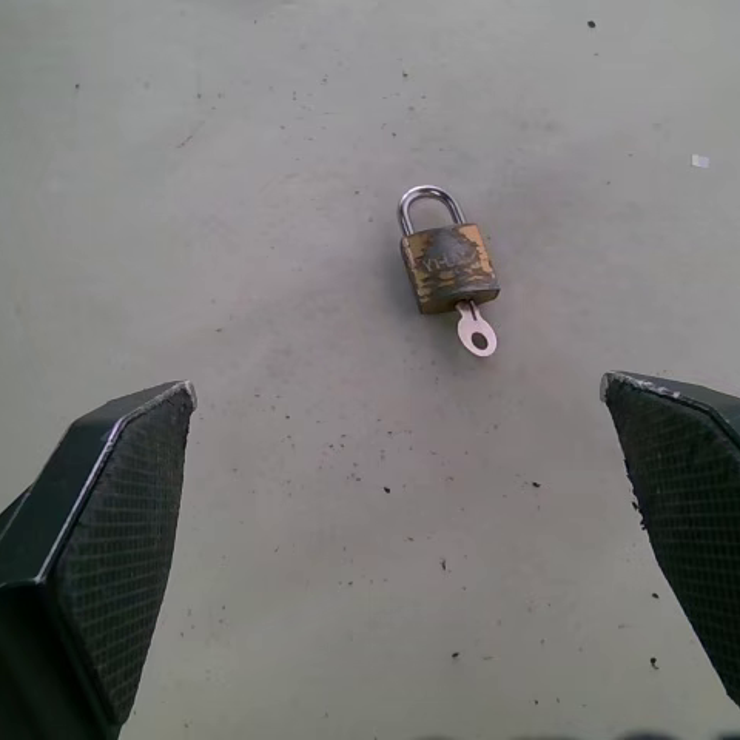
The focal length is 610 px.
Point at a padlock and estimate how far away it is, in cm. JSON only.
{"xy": [447, 261], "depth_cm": 17.8}
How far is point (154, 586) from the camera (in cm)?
8.1
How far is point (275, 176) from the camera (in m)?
0.208
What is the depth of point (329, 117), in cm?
21.8
